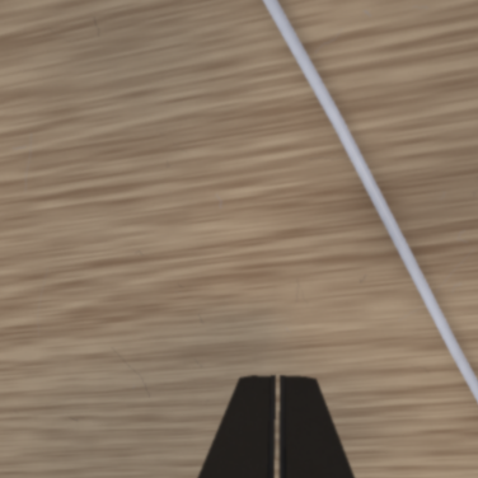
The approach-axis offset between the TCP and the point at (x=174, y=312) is 0.04 m.
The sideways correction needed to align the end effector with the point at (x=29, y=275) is 0.09 m left.
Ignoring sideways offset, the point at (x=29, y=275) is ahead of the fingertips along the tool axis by 0.05 m.
